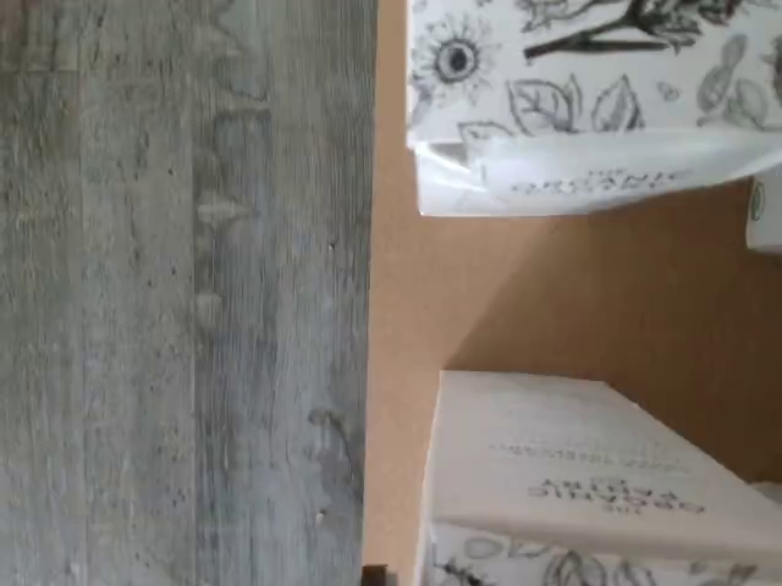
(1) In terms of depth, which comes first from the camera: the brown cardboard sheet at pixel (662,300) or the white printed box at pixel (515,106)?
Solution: The white printed box is closest.
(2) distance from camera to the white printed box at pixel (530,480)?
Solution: Roughly 13.9cm from the viewpoint.
